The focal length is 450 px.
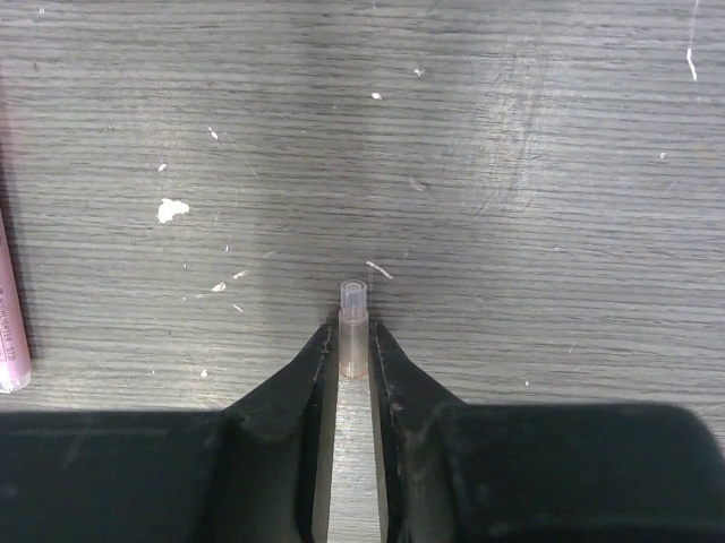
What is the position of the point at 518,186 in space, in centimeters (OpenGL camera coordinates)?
(4.5, 2.5, -12.5)

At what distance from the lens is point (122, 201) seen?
130 mm

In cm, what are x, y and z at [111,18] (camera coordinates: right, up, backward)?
(-6.0, 6.3, -10.7)

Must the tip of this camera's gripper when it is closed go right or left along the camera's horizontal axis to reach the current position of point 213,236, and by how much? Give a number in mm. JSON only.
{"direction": "left", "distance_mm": 41}

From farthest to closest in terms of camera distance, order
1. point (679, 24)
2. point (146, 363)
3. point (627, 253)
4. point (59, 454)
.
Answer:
point (146, 363)
point (627, 253)
point (679, 24)
point (59, 454)

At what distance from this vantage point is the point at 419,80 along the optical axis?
112mm

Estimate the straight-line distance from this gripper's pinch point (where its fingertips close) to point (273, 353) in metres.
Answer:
0.029

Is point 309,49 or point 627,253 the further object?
point 627,253

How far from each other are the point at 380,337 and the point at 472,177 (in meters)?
0.052

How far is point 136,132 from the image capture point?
12.0 centimetres

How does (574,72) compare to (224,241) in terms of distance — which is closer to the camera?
(574,72)

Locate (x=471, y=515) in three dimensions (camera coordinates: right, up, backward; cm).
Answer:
(0.8, -1.6, -3.0)

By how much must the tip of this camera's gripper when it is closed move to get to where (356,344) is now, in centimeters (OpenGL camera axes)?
(0.2, -0.5, 0.2)

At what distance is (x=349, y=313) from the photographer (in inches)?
5.61

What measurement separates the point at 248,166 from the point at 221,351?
0.222ft

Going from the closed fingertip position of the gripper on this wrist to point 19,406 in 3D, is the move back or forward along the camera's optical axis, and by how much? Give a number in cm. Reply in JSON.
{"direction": "forward", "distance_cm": 2.4}

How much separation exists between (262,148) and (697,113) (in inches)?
4.50

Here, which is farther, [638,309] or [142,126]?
[638,309]

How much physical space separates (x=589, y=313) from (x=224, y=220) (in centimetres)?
12.0

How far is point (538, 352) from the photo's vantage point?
153mm

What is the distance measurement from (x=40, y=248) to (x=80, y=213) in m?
0.021

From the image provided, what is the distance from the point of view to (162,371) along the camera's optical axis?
162 millimetres

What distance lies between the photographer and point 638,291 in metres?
0.140

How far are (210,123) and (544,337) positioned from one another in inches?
4.87

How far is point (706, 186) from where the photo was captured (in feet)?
0.403

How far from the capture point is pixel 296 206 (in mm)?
130

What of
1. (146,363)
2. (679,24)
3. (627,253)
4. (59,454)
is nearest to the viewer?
(59,454)
